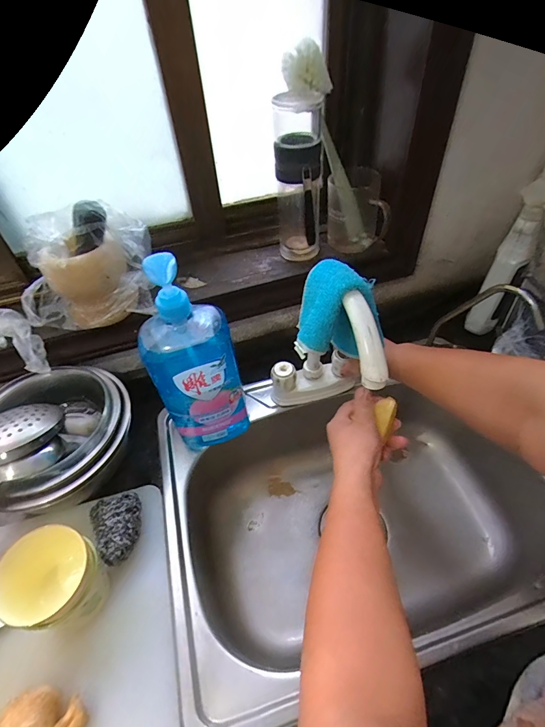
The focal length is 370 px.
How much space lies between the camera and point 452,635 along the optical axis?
1.257 feet

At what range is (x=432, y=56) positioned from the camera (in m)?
0.436

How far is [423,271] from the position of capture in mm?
672

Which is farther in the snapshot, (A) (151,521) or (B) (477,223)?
(B) (477,223)

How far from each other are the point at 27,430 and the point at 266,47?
0.596m

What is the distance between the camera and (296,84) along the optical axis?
50.9cm

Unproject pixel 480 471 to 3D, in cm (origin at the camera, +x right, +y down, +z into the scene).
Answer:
(35.3, 18.2, 62.4)

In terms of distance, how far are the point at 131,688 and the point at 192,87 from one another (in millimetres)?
702

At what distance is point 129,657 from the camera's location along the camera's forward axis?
38.5cm

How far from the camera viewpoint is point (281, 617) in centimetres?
51.7

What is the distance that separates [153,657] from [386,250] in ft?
2.103

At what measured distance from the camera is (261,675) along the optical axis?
37.7 centimetres

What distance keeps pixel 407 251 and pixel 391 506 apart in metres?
0.445

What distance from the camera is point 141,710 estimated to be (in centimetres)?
36.0

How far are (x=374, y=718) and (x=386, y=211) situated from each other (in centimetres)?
57.8

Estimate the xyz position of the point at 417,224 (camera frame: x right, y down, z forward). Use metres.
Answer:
(0.243, -0.232, 0.616)

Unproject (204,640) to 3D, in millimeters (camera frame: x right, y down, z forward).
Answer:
(-74, 299, 399)

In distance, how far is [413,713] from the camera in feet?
0.685

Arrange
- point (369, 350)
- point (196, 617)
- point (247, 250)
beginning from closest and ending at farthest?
point (369, 350), point (196, 617), point (247, 250)

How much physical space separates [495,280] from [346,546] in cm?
55.7

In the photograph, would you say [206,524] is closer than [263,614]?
No

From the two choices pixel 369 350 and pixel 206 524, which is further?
pixel 206 524

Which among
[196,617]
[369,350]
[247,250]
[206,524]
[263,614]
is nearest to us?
[369,350]
